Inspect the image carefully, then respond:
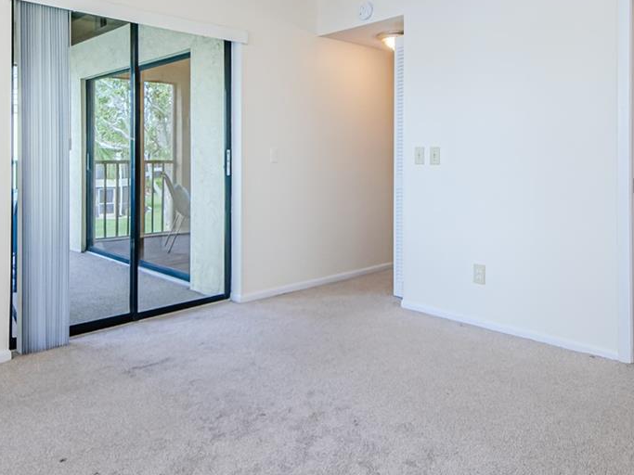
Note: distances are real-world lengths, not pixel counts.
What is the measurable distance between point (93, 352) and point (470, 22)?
3.01 metres

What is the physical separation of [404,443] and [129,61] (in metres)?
2.92

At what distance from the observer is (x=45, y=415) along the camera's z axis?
2352 millimetres

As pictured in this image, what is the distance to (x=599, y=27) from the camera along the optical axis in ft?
9.48

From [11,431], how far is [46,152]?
59.8 inches

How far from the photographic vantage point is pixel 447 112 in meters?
3.62

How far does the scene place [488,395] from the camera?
258 cm

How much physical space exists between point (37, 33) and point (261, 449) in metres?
2.45

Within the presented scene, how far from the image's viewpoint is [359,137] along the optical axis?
4907 millimetres

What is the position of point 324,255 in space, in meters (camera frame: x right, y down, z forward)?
(0.05, 0.13, 4.73)

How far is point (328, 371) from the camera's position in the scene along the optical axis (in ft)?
9.35

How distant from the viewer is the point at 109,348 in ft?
10.4

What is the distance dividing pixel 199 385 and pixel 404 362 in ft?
3.49

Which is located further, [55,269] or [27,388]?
[55,269]

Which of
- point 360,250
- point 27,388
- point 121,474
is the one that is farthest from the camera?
point 360,250

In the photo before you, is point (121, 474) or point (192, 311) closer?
point (121, 474)

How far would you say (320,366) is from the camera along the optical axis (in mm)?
2912

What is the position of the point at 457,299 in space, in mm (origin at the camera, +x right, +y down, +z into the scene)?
(921, 386, 3731)

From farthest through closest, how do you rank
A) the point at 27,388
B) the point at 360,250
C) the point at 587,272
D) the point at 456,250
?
the point at 360,250, the point at 456,250, the point at 587,272, the point at 27,388

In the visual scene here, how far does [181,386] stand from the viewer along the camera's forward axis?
105 inches

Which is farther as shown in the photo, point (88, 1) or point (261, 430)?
point (88, 1)

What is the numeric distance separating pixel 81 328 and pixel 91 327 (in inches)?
2.5

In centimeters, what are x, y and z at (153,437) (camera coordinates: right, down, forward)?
(-63, 75, 219)
